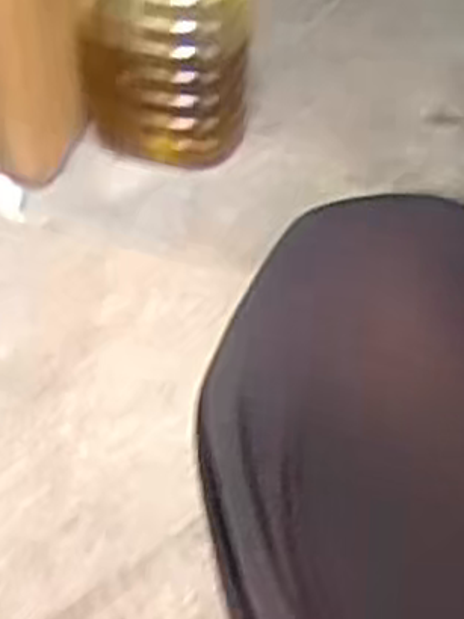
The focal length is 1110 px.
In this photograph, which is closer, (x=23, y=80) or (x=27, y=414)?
(x=27, y=414)

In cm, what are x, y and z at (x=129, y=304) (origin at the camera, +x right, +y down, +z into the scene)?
(-8.3, -0.4, 92.5)

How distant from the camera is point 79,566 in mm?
756

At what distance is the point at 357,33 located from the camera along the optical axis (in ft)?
4.628

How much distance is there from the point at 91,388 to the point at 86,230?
177mm

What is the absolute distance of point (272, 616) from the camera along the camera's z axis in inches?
13.74

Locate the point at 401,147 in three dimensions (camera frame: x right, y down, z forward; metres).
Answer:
(0.182, -0.174, 1.195)

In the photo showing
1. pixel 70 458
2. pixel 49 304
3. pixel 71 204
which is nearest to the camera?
pixel 70 458

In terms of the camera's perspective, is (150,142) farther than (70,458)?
Yes

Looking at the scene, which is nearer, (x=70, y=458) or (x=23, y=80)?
(x=70, y=458)

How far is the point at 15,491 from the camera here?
0.800 meters

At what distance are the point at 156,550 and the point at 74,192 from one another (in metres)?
0.392

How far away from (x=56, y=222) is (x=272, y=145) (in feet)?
0.791

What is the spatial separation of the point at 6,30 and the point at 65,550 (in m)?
0.425

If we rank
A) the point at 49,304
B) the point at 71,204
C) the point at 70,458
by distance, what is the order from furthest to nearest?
the point at 71,204 > the point at 49,304 > the point at 70,458

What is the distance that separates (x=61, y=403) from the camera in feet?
2.755

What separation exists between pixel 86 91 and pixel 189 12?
0.125 m

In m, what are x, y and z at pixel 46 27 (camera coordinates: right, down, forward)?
(-0.152, -0.232, 0.961)

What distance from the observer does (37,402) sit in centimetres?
84.2

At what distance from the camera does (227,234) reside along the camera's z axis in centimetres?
99.1

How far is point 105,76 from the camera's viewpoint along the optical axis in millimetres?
1022

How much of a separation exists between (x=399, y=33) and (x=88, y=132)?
535 mm

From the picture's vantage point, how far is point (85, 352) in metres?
0.874
